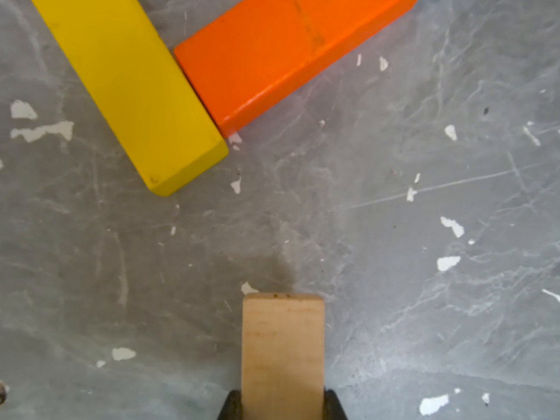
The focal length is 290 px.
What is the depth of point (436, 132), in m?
0.113
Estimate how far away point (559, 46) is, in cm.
11.4
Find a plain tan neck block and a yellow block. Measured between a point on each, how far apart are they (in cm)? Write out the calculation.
Plain tan neck block: at (282, 319), depth ≈ 8.4 cm
Yellow block: at (118, 55), depth ≈ 9.5 cm
Gap across the image ≈ 9.6 cm
Depth gap = 9.5 - 8.4 = 1.1 cm
Total distance = √(gap across the image² + depth gap²) = √(9.6² + 1.1²) = 9.7 cm
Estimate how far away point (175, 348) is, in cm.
11.1
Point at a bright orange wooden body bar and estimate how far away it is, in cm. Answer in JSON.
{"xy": [271, 43], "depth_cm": 9.6}
